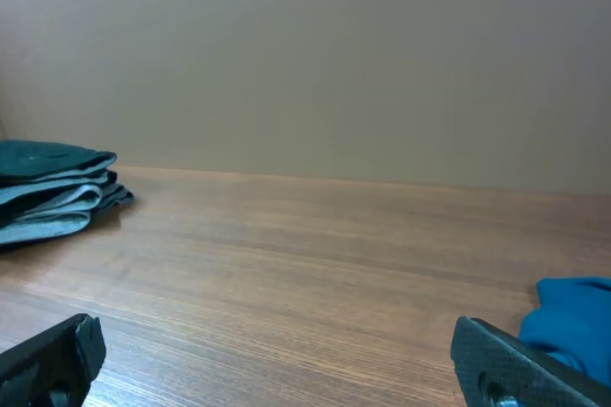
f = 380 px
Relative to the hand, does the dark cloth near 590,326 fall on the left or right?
The dark cloth near 590,326? right.
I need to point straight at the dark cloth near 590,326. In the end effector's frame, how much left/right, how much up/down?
Move the gripper 0.23 m right and 0.14 m down.
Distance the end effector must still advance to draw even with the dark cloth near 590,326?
Roughly 0.15 m ahead of the tips.
